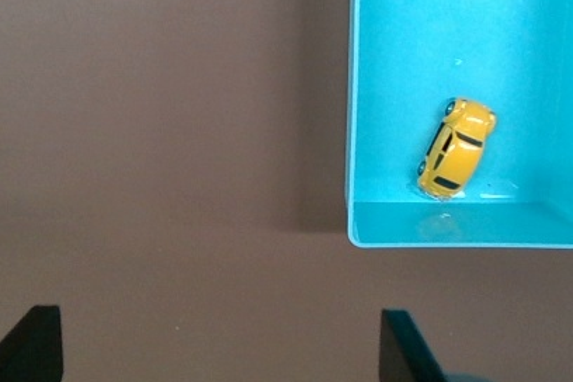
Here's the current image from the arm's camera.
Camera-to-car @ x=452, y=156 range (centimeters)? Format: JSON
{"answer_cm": 54.2}

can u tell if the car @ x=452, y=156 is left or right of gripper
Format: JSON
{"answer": "right"}

